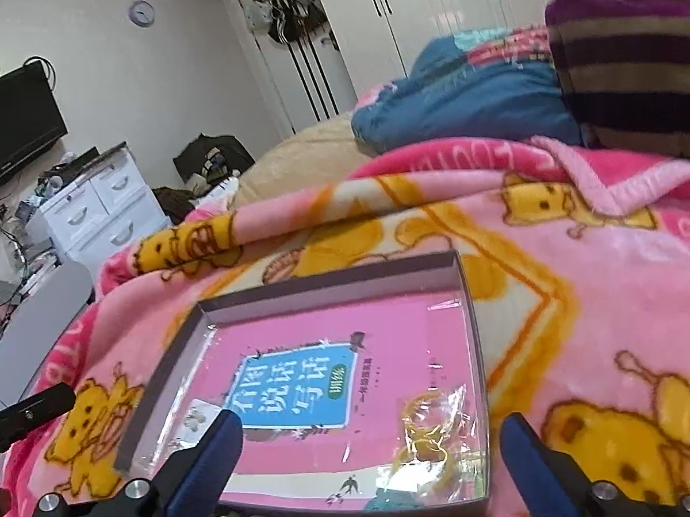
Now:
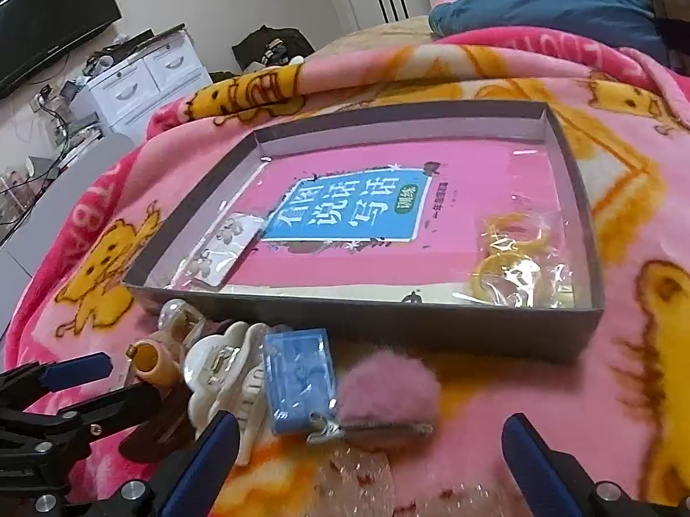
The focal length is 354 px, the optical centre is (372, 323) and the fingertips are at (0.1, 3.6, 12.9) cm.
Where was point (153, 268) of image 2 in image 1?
[134, 452]
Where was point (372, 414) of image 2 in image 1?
out of view
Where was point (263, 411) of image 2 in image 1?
out of view
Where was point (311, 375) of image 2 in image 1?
out of view
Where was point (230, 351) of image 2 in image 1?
out of view
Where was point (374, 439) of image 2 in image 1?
out of view
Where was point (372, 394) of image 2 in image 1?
out of view
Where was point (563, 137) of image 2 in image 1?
[468, 300]
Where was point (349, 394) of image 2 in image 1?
out of view
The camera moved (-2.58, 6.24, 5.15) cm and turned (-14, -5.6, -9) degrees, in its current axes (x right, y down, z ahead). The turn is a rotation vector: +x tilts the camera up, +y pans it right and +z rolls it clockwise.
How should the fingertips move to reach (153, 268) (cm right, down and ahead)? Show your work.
Same point in image 1: (134, 452)
Lens distortion: too large to triangulate
Depth by eye ~ 24.7 cm
Right of the camera ~ -17.9 cm
Down from the camera ~ -4.5 cm
From the fingertips = (right, down, depth) - fingertips = (-17.9, -4.5, 24.7) - (0.1, 3.6, 12.9) = (-18.0, -8.1, 11.8) cm
Between the fingers? no
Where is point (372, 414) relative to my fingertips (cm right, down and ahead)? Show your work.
Same point in image 1: out of view, so can't triangulate
Depth by eye ~ 12.6 cm
Right of the camera = (x - centre x) * depth / focal length = (372 - 372) * 12.6 / 354 = 0.0 cm
Down from the camera = (y - centre y) * depth / focal length = (414 - 323) * 12.6 / 354 = 3.2 cm
From the fingertips = (right, down, depth) - fingertips = (0.0, 3.2, 12.6) - (0.1, 3.6, 12.9) = (-0.1, -0.4, -0.3) cm
Between the fingers? yes
